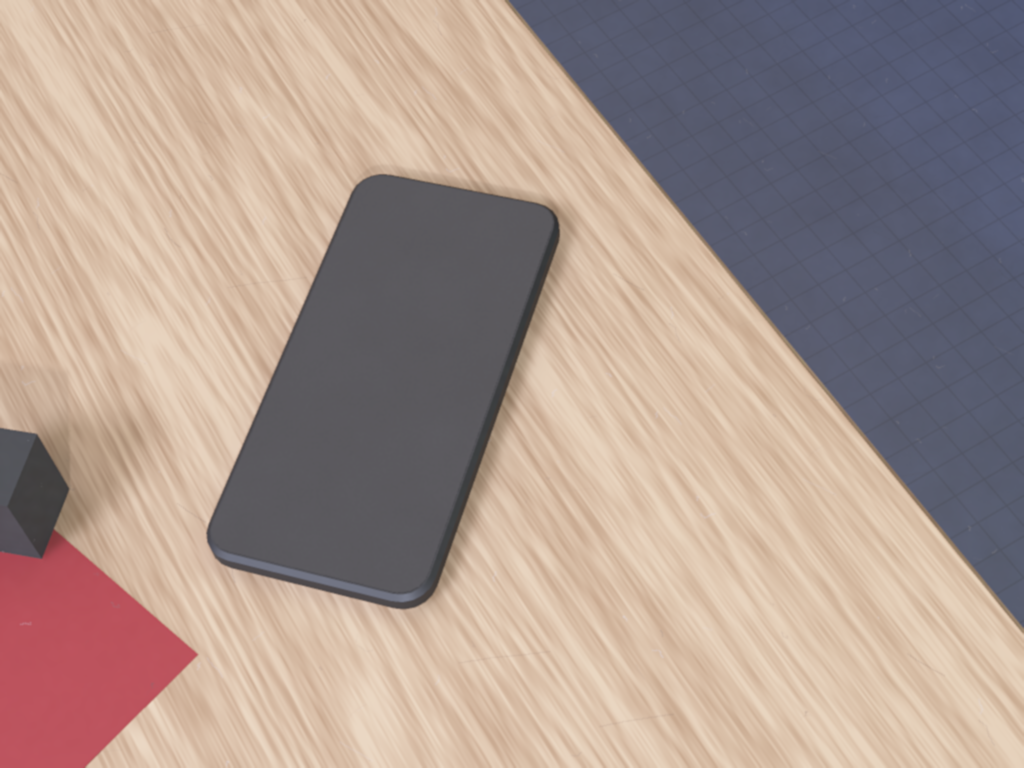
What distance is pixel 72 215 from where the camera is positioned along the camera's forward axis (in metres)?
0.598

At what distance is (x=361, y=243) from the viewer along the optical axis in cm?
57.2

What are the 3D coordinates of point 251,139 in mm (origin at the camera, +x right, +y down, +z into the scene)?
(-87, -82, 610)

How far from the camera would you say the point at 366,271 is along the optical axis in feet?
1.859

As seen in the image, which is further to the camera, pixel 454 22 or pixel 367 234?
pixel 454 22

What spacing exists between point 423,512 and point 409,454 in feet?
0.065

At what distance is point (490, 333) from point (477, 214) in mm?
46

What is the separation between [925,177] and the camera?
157.2 centimetres

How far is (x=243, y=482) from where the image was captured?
0.529 metres

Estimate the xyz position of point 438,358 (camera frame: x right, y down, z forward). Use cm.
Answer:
(-2.2, -0.8, 54.7)

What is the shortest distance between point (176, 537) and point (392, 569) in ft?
0.223

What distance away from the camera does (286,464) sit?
1.744 ft

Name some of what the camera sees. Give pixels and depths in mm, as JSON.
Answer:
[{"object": "phone", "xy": [387, 392], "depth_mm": 542}]

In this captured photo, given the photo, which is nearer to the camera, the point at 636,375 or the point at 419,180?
the point at 636,375

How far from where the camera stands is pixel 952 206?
155.3 cm

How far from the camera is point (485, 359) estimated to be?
0.546 metres

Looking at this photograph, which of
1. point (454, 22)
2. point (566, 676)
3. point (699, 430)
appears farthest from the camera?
point (454, 22)

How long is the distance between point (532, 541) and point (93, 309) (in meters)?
0.165
